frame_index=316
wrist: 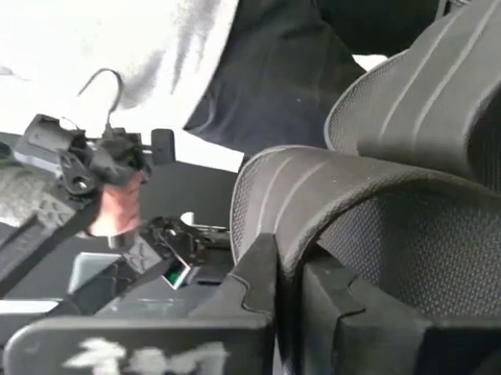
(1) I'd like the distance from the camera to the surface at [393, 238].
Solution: Approximately 0.137 meters.
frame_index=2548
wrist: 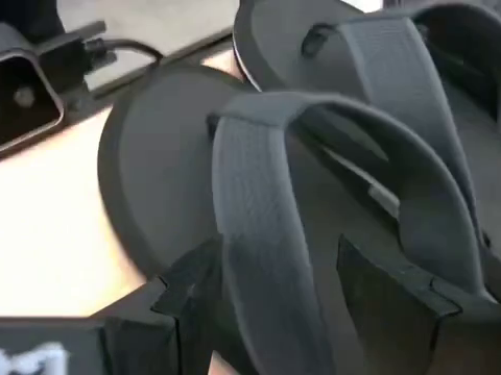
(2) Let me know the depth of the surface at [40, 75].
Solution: Approximately 0.153 meters.
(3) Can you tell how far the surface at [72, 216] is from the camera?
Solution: Approximately 0.149 meters.
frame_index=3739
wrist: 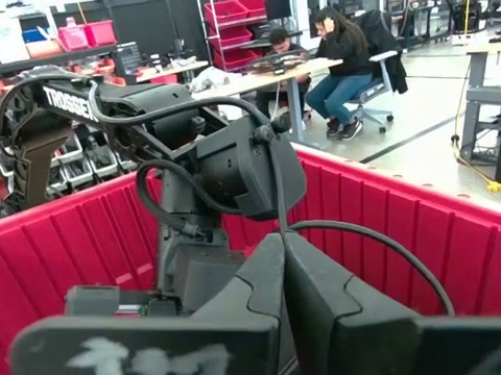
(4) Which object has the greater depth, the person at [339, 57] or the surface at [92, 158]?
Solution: The person at [339, 57].
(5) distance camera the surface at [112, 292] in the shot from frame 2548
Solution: Approximately 0.135 meters.
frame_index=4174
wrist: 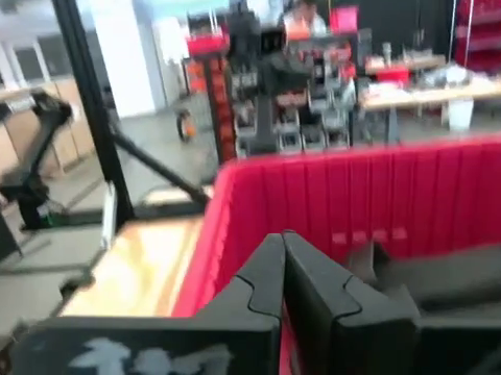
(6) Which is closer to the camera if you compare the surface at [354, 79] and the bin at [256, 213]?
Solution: The bin at [256, 213].
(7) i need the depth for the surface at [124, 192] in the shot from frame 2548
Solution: Approximately 0.145 meters.
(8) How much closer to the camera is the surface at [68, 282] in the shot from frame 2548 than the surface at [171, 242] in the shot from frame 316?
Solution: 0.298 meters.
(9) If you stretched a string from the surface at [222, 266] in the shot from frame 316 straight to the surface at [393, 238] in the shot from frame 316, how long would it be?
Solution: Approximately 0.340 meters.
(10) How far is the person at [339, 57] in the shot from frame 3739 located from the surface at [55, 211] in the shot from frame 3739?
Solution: Approximately 3.062 meters.
